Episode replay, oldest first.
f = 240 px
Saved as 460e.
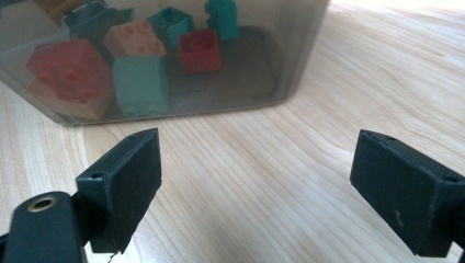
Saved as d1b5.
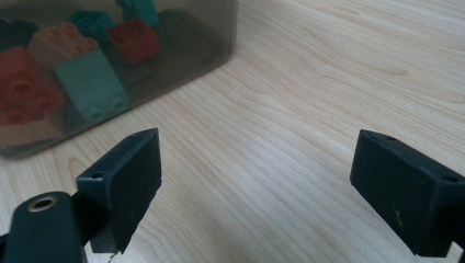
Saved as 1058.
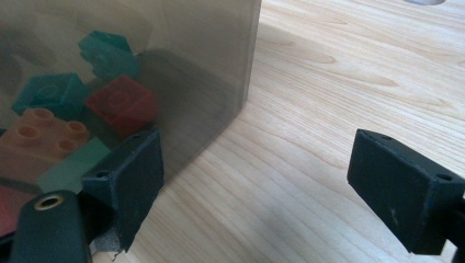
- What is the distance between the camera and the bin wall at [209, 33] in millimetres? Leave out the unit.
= 101
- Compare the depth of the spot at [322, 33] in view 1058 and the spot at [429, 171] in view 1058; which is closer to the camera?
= spot at [429, 171] in view 1058
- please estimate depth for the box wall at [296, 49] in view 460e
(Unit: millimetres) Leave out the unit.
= 141
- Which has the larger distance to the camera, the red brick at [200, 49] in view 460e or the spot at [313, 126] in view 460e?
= spot at [313, 126] in view 460e
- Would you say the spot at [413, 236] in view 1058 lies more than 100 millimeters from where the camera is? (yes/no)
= no
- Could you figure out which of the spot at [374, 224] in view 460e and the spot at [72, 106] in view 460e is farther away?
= spot at [72, 106] in view 460e
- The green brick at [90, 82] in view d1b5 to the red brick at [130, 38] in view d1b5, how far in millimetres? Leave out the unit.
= 38
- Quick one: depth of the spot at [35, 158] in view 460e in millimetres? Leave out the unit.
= 165
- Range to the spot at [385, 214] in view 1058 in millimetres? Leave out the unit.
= 77
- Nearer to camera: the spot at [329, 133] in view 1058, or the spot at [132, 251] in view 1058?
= spot at [132, 251] in view 1058
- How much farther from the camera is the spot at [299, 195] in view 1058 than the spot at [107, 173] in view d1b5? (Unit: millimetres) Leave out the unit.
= 74
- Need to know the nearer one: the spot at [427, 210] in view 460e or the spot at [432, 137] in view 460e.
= spot at [427, 210] in view 460e
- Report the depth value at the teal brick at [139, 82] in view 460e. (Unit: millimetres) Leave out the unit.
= 148
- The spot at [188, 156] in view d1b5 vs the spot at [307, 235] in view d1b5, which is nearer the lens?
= spot at [307, 235] in view d1b5
